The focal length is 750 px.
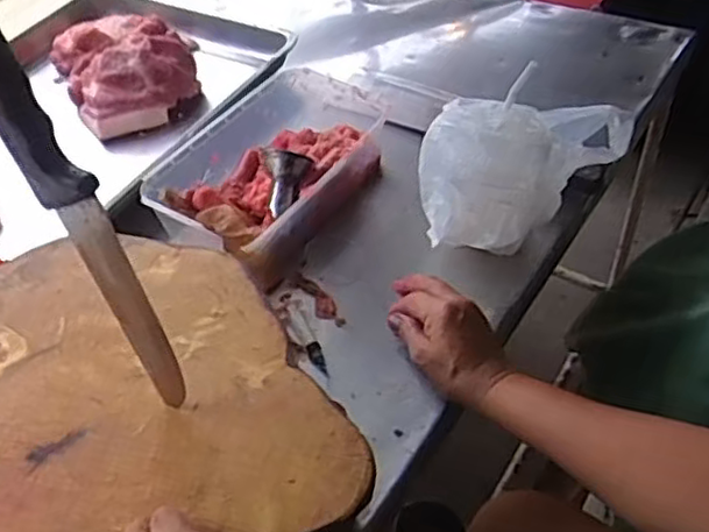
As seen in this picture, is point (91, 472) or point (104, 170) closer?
point (91, 472)

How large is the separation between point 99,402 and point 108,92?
0.489 meters

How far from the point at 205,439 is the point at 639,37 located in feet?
2.664

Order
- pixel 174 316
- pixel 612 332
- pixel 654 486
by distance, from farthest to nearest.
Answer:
pixel 612 332
pixel 174 316
pixel 654 486

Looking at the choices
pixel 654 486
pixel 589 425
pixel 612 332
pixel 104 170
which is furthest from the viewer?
pixel 104 170

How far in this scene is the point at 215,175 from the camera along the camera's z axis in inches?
31.90

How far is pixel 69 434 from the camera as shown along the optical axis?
1.785 ft

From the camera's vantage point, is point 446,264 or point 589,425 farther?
point 446,264

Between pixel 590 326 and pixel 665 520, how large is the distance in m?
0.383

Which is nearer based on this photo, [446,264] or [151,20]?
[446,264]

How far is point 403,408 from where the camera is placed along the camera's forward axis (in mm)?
650

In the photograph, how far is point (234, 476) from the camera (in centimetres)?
51.1

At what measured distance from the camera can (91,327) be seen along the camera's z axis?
61.4 centimetres

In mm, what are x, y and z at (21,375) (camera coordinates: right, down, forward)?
(-259, 85, 586)

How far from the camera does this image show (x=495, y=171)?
0.648 m

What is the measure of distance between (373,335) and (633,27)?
2.029ft

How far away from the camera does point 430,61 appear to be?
1002 mm

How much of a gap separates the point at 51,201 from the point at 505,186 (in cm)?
38.8

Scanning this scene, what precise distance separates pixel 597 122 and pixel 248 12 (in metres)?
0.635

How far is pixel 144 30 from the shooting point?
952 millimetres

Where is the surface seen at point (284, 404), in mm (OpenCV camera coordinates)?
(-51, 101, 547)

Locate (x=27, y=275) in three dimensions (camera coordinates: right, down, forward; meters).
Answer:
(-0.289, 0.008, 0.666)

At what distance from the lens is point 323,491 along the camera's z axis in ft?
1.630
